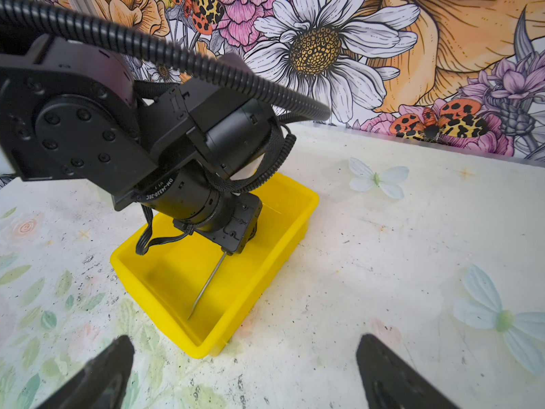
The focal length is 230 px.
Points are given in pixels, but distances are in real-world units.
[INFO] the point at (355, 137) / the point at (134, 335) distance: 53 centimetres
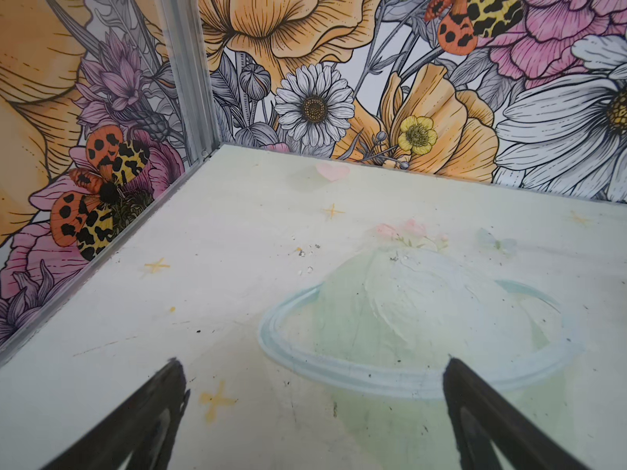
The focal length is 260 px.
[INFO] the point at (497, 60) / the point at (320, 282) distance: 36 centimetres
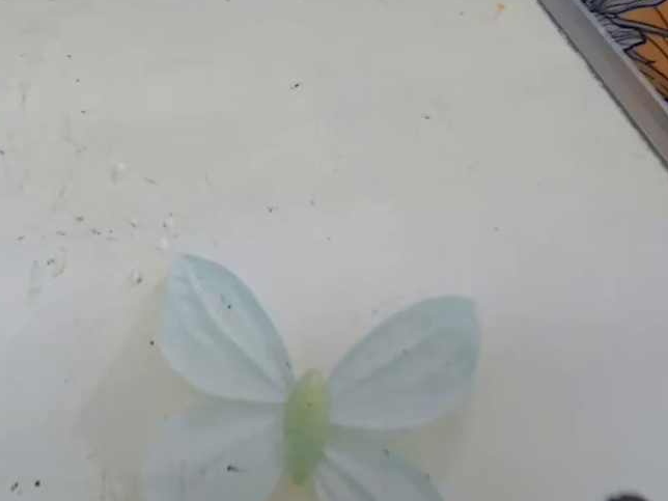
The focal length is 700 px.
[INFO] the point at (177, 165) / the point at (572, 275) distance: 15 centimetres
